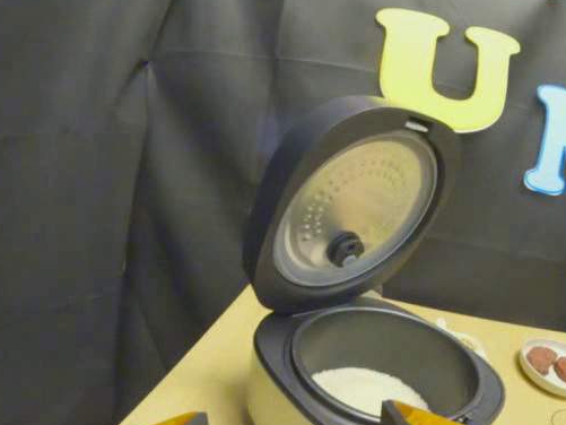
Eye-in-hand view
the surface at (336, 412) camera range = 0.255 metres
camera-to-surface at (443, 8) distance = 0.680 metres
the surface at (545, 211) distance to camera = 0.723 metres
